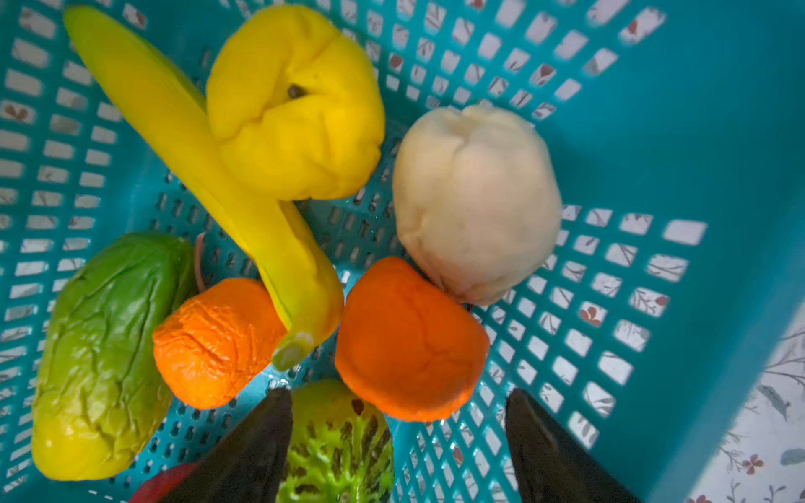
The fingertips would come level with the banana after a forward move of 2.5 inches.
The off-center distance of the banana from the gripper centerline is 3.3 inches to the left.
